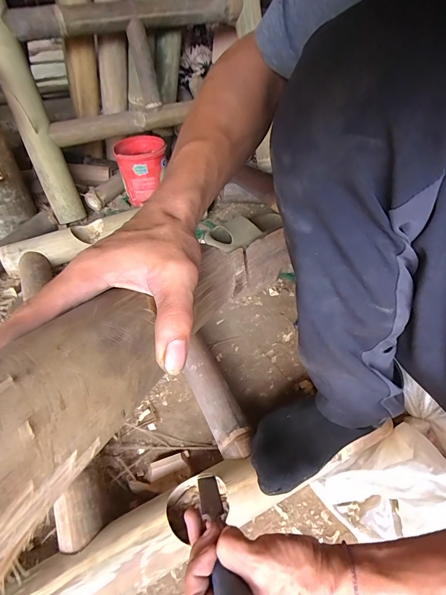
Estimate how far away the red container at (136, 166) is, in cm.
91.7
